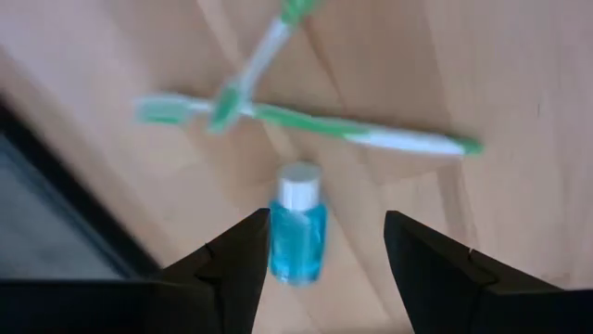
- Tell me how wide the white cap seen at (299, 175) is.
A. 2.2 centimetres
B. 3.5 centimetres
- A
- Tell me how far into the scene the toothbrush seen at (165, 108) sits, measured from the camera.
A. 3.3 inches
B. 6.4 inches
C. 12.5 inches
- B
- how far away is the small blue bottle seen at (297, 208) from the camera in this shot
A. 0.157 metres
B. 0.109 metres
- A
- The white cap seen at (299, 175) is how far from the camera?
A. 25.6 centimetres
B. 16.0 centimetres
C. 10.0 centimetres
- B
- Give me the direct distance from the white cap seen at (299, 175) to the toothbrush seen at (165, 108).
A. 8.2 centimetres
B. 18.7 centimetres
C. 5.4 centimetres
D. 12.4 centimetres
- A
